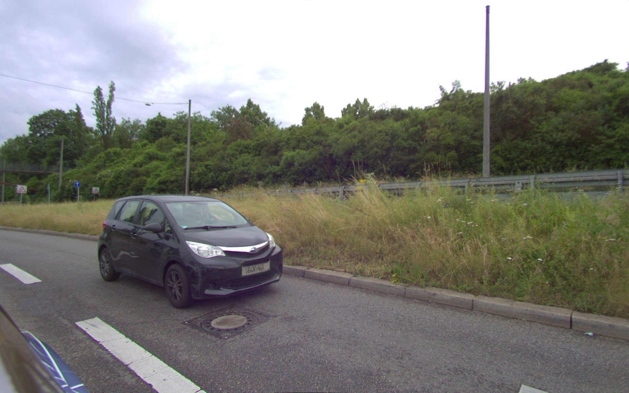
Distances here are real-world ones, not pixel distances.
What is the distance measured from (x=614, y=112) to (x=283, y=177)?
23.8 metres

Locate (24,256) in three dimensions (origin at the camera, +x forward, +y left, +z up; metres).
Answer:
(9.22, 8.05, -1.67)

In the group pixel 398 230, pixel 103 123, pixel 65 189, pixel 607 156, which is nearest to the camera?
pixel 398 230

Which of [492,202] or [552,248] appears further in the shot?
[492,202]

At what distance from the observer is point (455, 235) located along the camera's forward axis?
5.41 m

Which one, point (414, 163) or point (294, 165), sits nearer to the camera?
point (414, 163)

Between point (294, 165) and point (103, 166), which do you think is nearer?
point (294, 165)

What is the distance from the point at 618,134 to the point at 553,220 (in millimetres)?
17008

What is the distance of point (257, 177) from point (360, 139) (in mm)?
11420

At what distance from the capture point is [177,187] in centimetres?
3958

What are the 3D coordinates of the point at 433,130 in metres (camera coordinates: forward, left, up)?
(21.98, -8.35, 4.25)

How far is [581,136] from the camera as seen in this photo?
1754 cm

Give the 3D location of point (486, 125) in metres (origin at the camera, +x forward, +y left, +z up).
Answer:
(19.51, -10.56, 4.05)

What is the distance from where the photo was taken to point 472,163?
71.9 feet

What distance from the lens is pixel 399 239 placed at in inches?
253

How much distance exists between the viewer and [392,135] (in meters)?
25.2

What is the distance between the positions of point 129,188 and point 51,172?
3953 cm

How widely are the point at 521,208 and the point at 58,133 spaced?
97242mm

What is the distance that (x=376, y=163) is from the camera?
1010 inches

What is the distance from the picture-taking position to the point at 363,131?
3186 cm

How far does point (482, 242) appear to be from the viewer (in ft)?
17.8

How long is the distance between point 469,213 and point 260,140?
3372cm

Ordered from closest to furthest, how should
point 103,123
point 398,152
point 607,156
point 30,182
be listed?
point 607,156 → point 398,152 → point 103,123 → point 30,182
